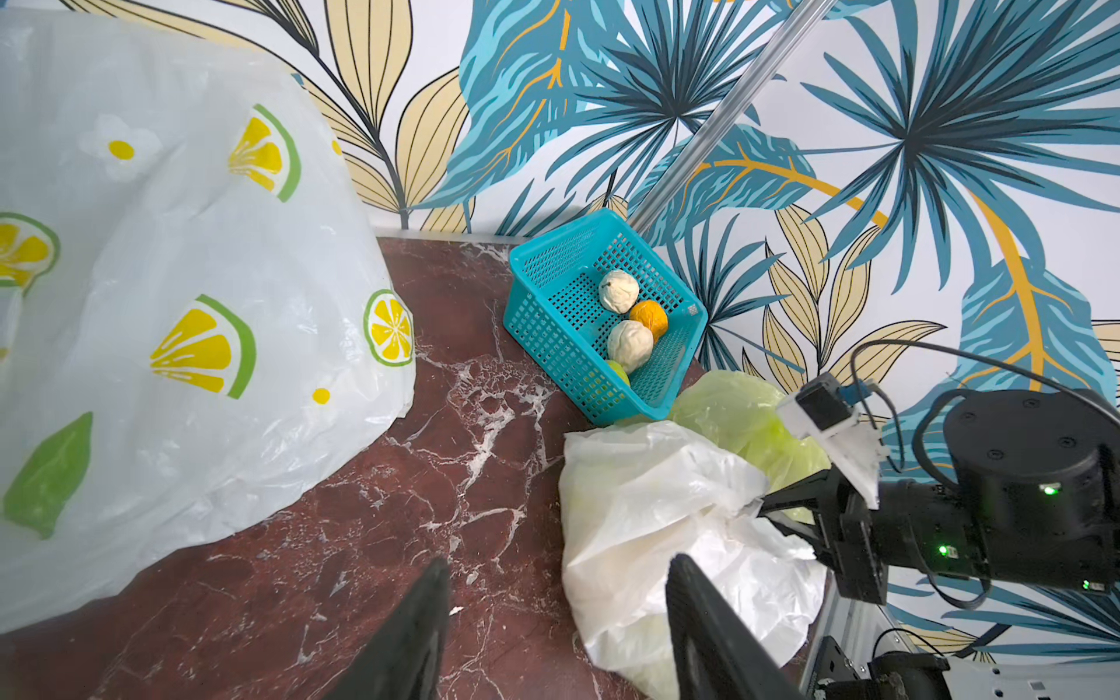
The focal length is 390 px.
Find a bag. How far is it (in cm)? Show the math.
Pixel: (659, 494)
Edge pixels: (563, 585), (765, 519)
Apparent size = √((765 - 563)² + (585 - 519)²) = 213 px
Actual size ≈ 19.8 cm
Distance = focal length · actual size / apparent size = 390 · 19.8 / 213 = 36.3 cm
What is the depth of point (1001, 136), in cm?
53.2
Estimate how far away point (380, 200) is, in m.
0.517
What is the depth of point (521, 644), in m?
0.342
